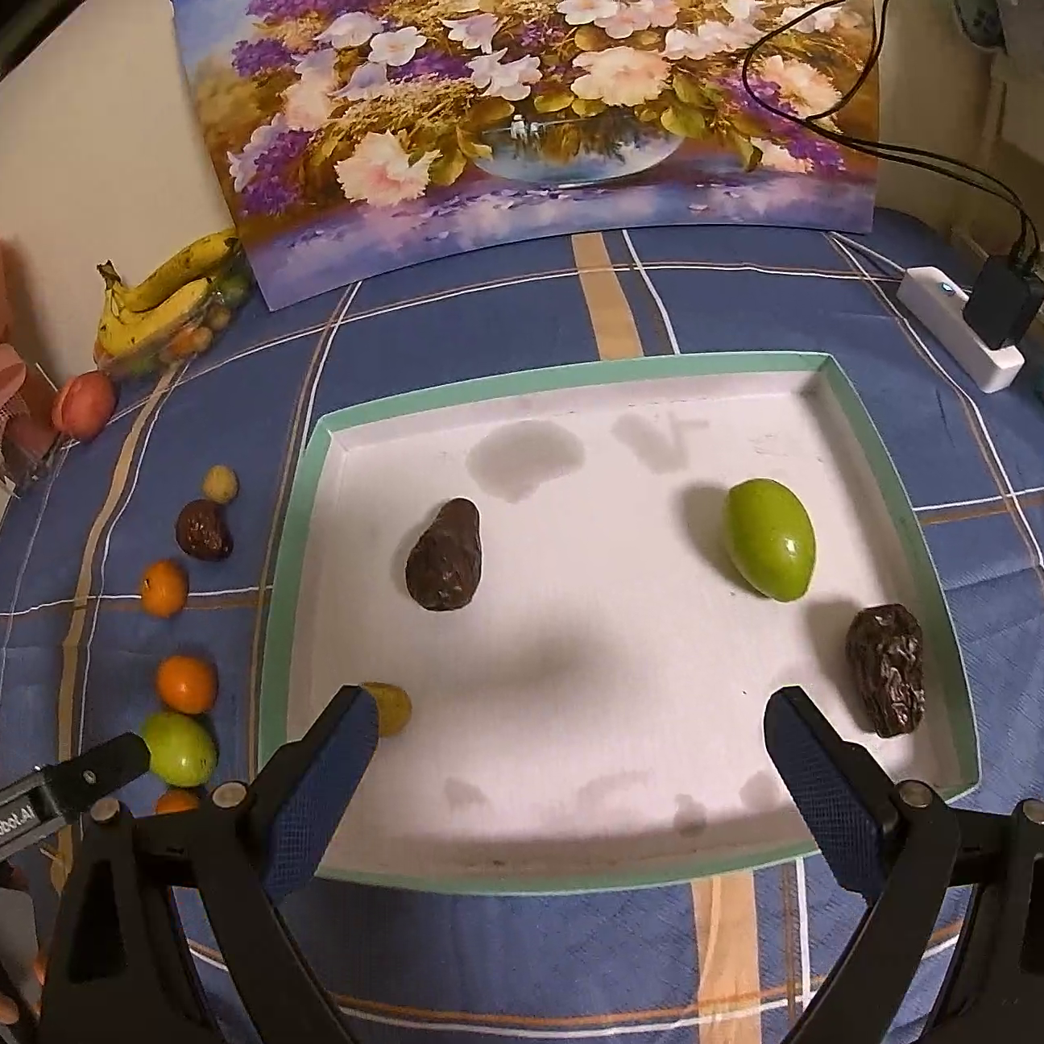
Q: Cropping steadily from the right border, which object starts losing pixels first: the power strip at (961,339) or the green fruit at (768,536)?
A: the power strip
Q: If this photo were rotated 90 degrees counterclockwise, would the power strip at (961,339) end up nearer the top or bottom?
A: top
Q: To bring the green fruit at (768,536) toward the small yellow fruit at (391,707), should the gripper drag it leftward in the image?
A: yes
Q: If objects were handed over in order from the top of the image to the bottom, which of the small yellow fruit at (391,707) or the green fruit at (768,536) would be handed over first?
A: the green fruit
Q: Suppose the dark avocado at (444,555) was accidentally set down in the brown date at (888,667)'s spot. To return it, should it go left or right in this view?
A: left
